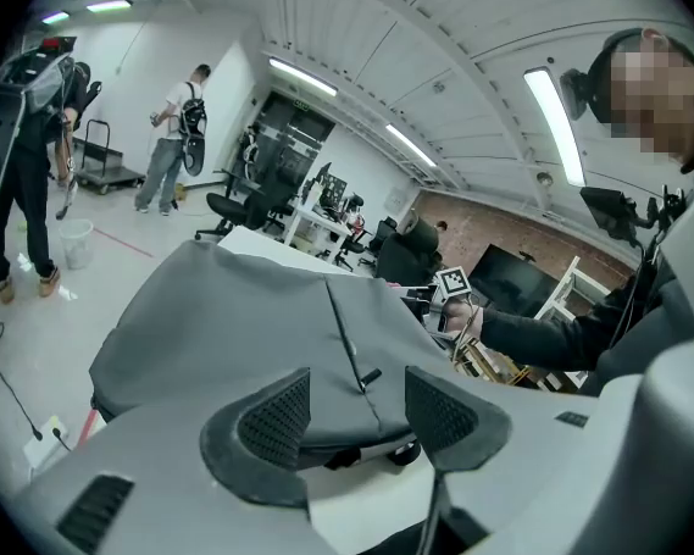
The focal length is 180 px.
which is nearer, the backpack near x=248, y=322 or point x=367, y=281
backpack near x=248, y=322
